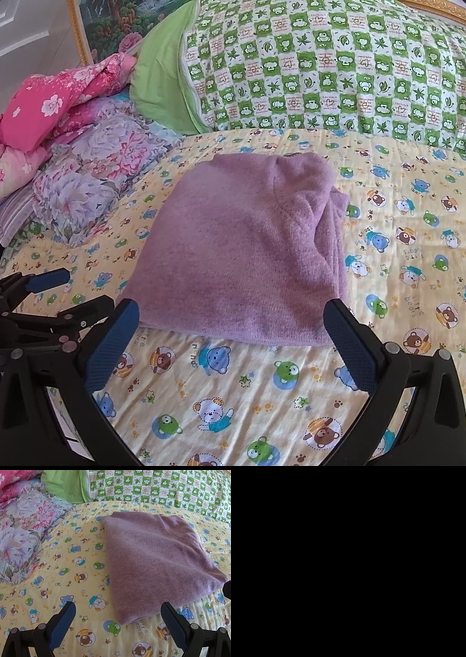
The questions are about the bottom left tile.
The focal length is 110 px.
Prompt: Need to know the nearer one: point [116, 638] or point [50, 498].
Response: point [116, 638]

Prompt: How far is it from the purple sweater at [157, 561] over to the yellow bear-print sheet at [102, 649]?
Response: 6.6 inches

Prompt: Depth to the yellow bear-print sheet at [102, 649], please.
Response: 5.3 inches

Prompt: what depth is the purple sweater at [157, 561] at
Response: 7.2 inches

Prompt: What's the depth of point [119, 520] in this frame?
Response: 12.1 inches

Prompt: Work out how far point [91, 500] is from point [116, 638].
Response: 21.7 inches

Prompt: what depth is point [161, 539] at
Response: 8.9 inches

Prompt: Tell me how far into the scene point [91, 500] sits, measured from the camera.
Response: 18.9 inches

